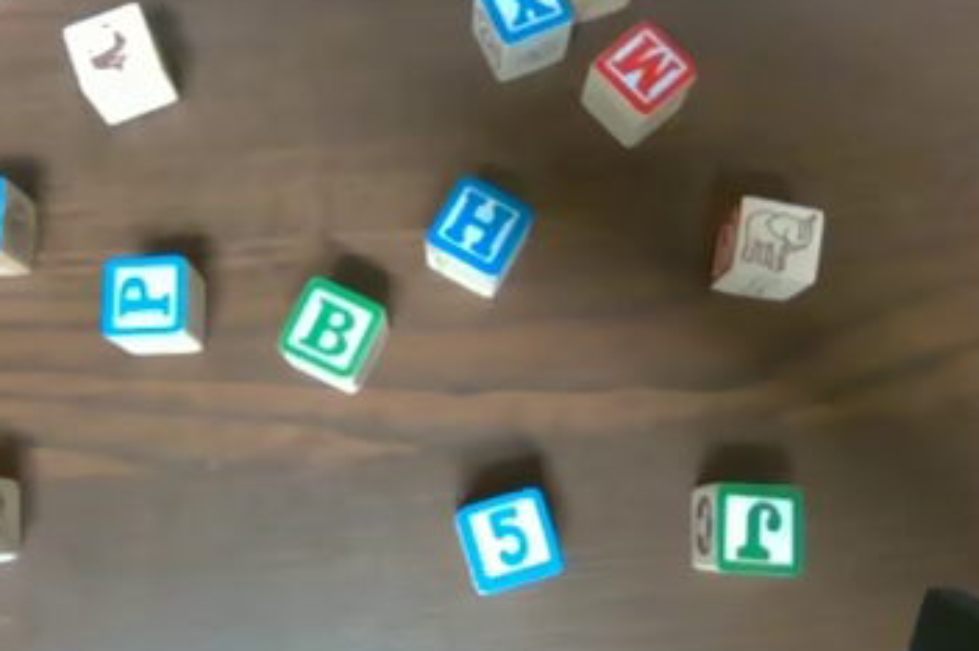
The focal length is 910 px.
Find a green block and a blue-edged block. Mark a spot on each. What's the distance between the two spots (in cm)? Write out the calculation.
Green block: at (746, 513), depth ≈ 31.0 cm
Blue-edged block: at (504, 524), depth ≈ 31.1 cm
Difference in the image plane ≈ 8.3 cm
Depth difference = 31.1 − 31.0 = 0.1 cm
Distance = √(difference in the image plane² + depth difference²) = √(8.3² + 0.1²) = 8.3 cm
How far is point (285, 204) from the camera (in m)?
0.366
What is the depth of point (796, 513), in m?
0.310
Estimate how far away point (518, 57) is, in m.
0.360
